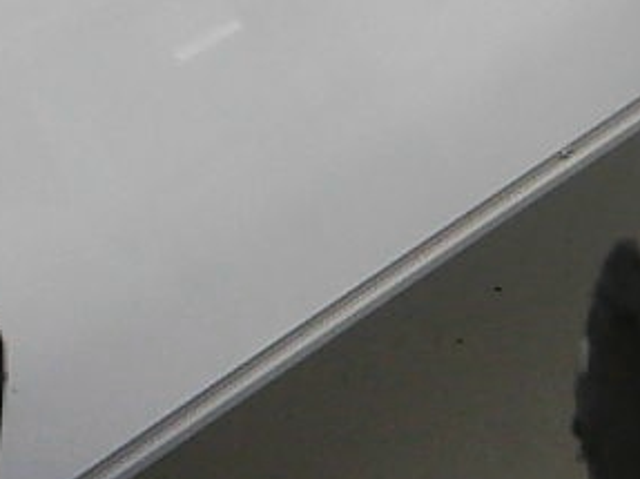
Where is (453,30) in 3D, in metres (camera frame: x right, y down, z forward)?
(0.052, -0.081, 0.418)

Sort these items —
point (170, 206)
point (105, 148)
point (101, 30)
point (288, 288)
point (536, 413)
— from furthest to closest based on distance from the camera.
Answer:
point (536, 413), point (288, 288), point (170, 206), point (105, 148), point (101, 30)

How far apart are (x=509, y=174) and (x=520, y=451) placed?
0.708 metres

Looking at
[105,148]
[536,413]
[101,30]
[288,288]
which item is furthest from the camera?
[536,413]

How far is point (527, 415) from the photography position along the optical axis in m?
1.146

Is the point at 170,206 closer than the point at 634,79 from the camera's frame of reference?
Yes

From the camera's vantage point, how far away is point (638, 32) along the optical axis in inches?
18.46

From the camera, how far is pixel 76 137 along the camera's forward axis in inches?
14.37

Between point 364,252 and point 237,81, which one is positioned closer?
point 237,81

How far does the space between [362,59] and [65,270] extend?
0.437ft

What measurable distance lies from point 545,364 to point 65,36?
2.941 feet

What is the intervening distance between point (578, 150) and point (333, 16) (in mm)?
158

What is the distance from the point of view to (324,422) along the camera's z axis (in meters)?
1.152

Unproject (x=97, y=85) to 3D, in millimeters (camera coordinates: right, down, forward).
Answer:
(-74, -51, 358)

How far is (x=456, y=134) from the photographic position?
0.451m

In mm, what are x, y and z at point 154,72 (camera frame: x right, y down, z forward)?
(-56, -56, 365)

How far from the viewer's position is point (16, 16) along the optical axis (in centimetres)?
33.1

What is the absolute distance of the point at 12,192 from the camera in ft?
1.199

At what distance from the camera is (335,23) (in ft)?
1.280

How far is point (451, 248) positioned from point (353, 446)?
68.8cm

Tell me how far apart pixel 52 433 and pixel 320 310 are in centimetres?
12.0

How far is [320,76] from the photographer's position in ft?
1.313

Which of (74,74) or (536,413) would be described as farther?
(536,413)
